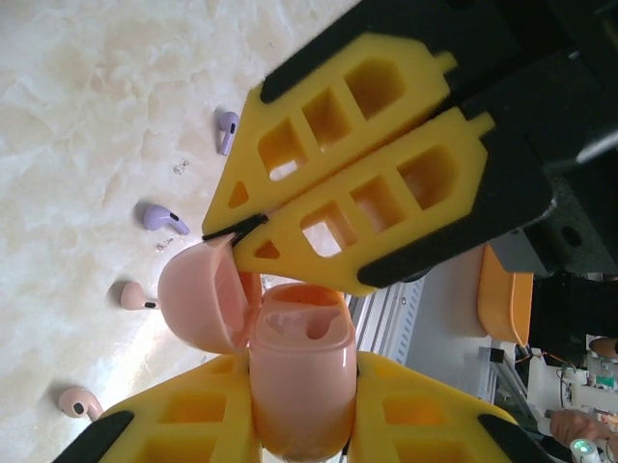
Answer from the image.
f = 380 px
- Along the viewing direction, how far away is the pale pink charging case at pixel (302,381) (mm)?
- 68 mm
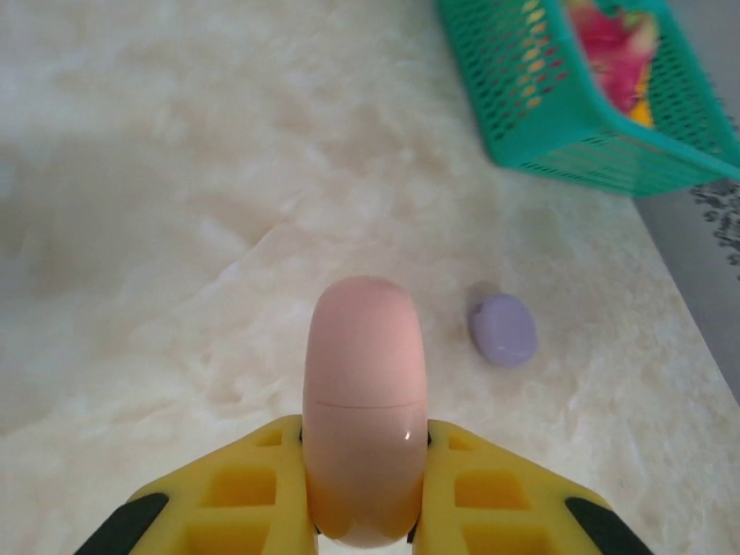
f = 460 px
- Along the viewing direction, how far away is the pink charging case at pixel (361,360) (mm)?
- 74 mm
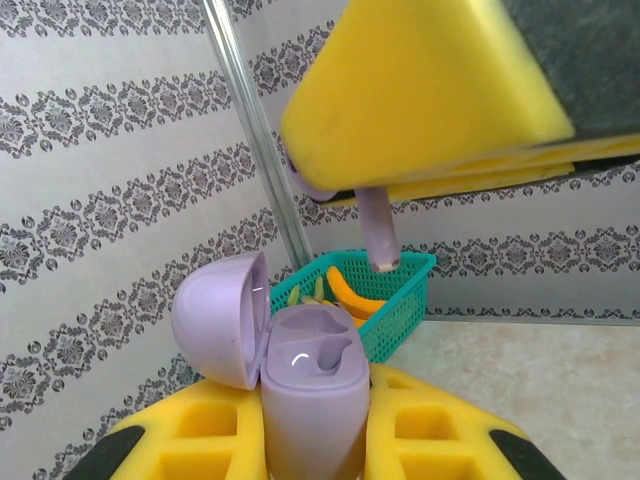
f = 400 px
- Along the viewing direction, how far away is the upright lilac charging case at pixel (310,395) (mm)?
- 64 mm
